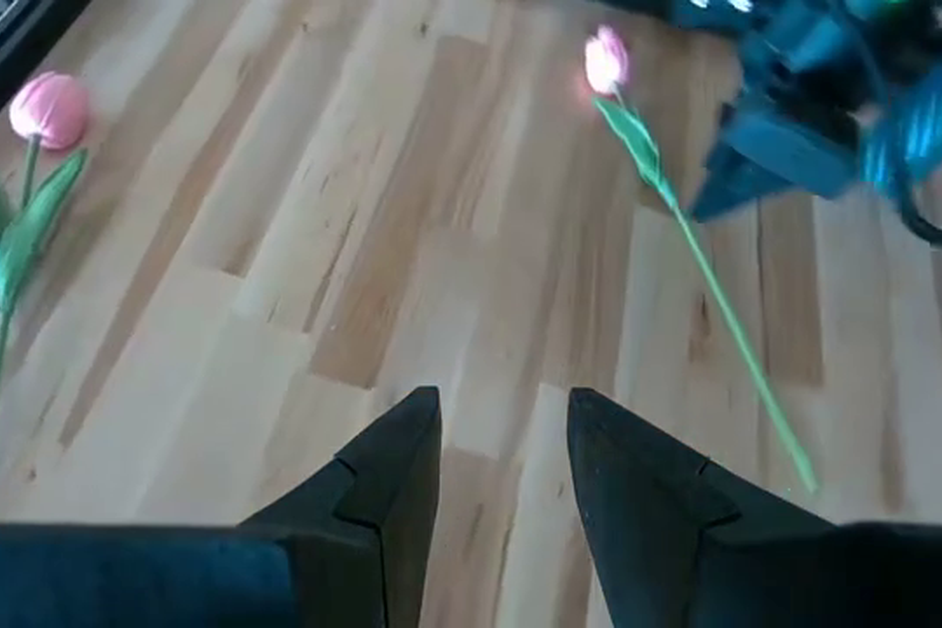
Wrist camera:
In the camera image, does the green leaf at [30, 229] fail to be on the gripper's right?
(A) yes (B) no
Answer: (A)
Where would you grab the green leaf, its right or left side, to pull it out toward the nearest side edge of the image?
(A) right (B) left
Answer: (B)
